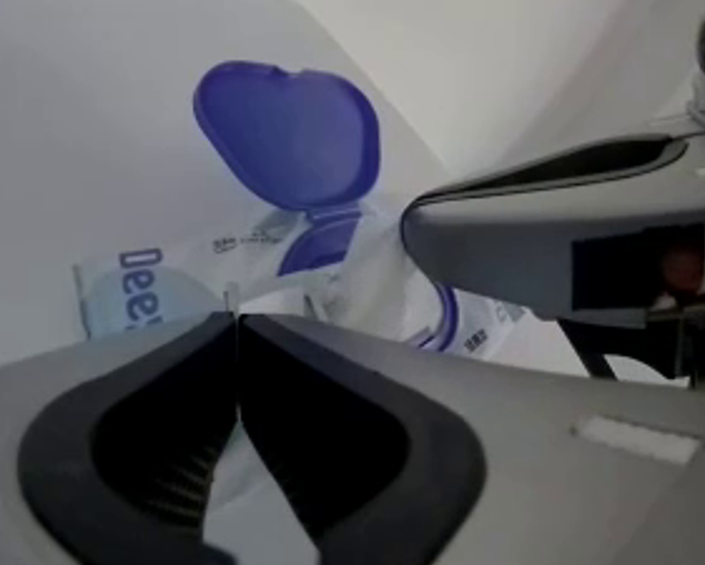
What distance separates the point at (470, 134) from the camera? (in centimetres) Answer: The depth is 102.5 cm.
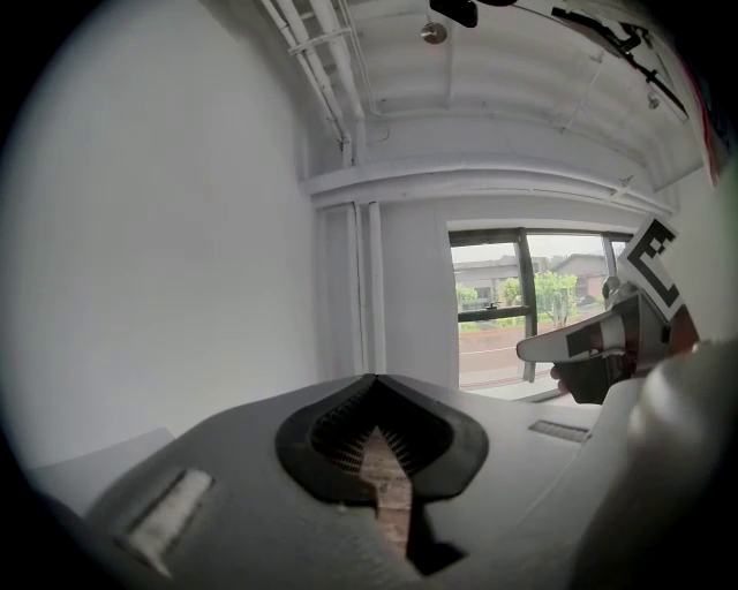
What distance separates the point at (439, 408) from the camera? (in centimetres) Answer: The depth is 6.3 cm.
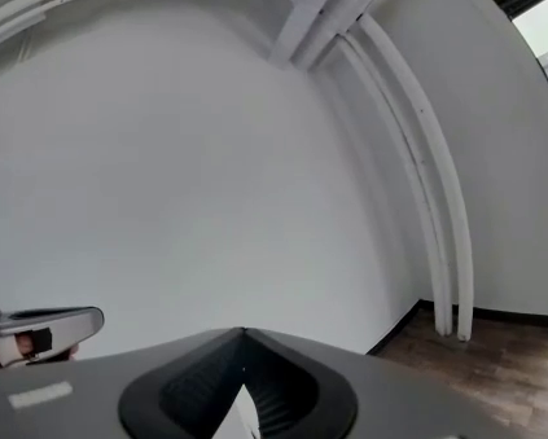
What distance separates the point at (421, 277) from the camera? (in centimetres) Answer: The depth is 118.4 cm.
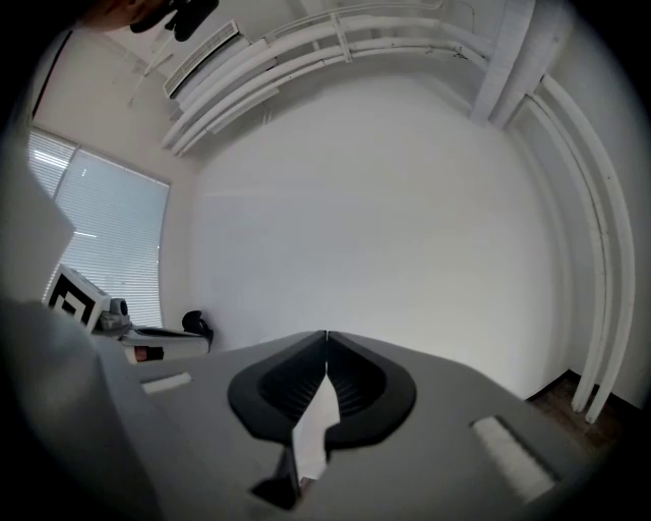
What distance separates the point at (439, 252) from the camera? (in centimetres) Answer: The depth is 62.9 cm.
